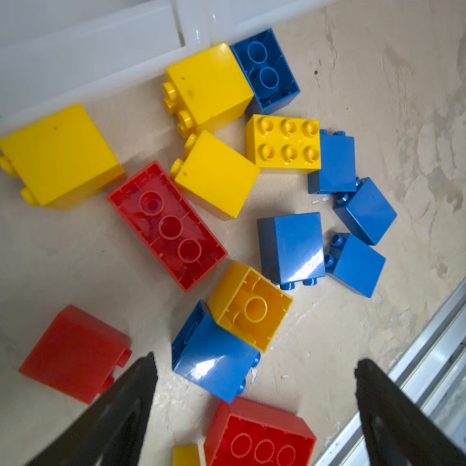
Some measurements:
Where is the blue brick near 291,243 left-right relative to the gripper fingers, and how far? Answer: 1.9 centimetres to the right, more or less.
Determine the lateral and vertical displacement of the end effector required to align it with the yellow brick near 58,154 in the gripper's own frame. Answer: You'd move 9.1 centimetres to the left and 6.2 centimetres up.
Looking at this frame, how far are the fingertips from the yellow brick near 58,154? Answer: About 12.5 centimetres straight-line.
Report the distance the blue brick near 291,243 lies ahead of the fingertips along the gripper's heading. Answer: 7.4 centimetres more.
